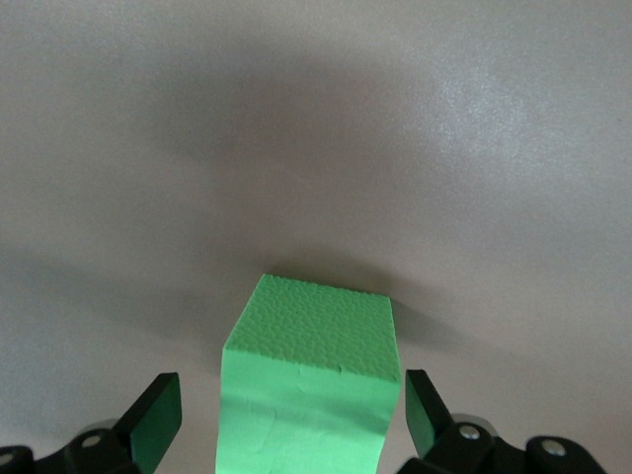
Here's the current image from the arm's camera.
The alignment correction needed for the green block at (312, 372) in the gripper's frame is 9 millimetres to the right and 21 millimetres up.
